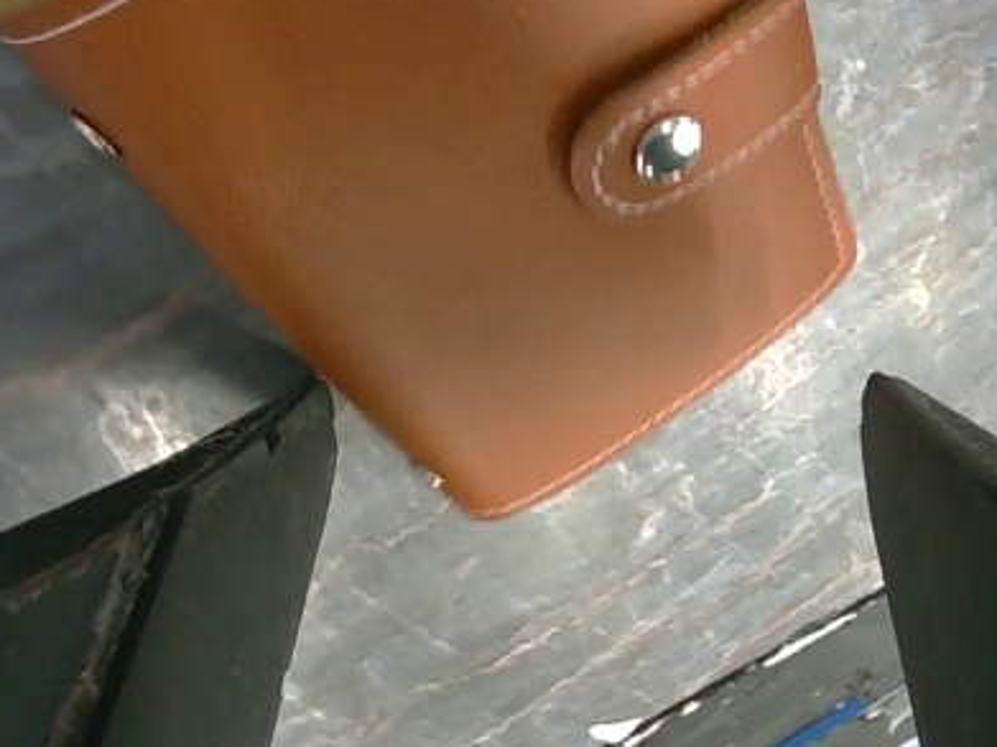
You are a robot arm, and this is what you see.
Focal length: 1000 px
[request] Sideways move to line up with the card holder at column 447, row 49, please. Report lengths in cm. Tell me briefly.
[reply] Something like 1.5 cm left.
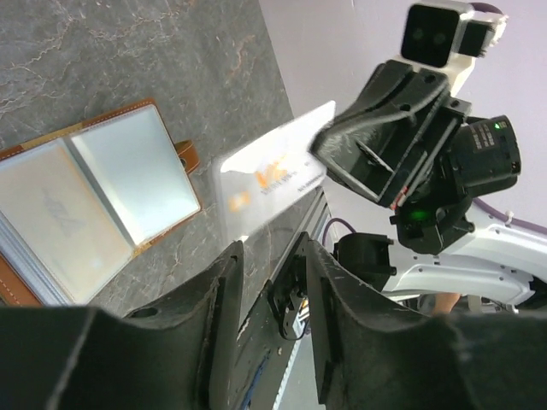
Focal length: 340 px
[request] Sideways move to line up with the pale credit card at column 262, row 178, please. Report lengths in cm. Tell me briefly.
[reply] Something like 0.6 cm left.
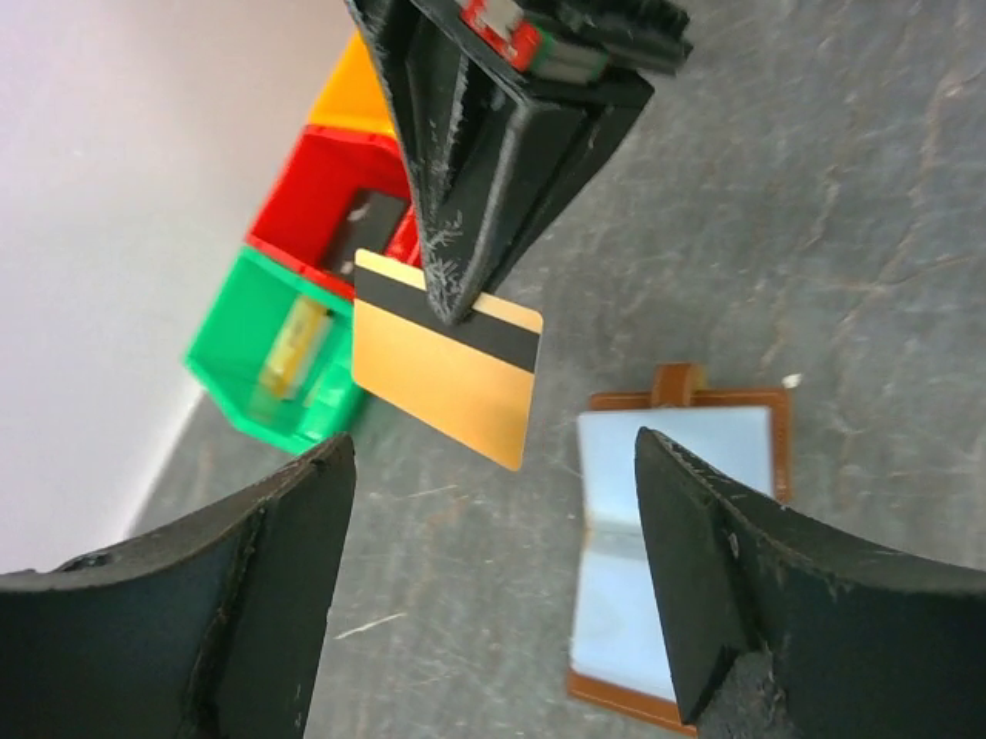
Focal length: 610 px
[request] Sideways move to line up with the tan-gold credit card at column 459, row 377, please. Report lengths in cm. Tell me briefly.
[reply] Something like 1.2 cm left.
